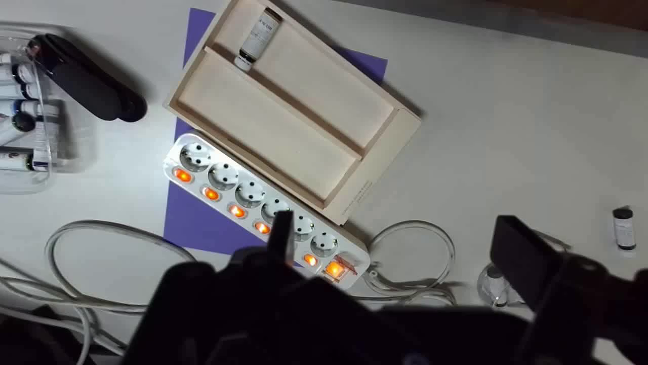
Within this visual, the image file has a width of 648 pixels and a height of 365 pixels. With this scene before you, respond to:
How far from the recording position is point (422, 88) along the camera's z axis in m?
0.509

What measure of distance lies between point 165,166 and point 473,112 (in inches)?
16.78

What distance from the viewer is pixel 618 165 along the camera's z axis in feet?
1.844

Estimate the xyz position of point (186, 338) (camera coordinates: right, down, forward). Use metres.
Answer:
(-0.031, 0.034, 0.083)

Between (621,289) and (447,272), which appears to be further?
(447,272)

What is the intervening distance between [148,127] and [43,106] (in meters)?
0.121

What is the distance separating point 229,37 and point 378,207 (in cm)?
31.1

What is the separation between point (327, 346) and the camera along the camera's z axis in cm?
8.2

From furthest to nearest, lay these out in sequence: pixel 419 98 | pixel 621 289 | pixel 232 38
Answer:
1. pixel 419 98
2. pixel 232 38
3. pixel 621 289

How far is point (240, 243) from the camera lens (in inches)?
22.13

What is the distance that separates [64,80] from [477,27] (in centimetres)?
50.8

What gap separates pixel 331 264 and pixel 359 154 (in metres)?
0.165

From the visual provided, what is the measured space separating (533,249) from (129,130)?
511 mm

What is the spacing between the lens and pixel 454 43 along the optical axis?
0.493m

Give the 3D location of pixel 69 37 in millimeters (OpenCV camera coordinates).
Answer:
(-318, -182, 462)

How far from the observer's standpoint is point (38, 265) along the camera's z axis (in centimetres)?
55.3

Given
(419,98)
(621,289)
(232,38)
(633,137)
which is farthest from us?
(633,137)

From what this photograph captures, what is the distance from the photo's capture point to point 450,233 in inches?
22.90

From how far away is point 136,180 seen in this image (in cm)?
52.4

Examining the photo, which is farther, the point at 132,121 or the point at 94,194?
the point at 94,194

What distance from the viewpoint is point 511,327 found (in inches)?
3.54

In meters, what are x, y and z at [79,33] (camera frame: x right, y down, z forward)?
(-0.305, -0.186, 0.461)
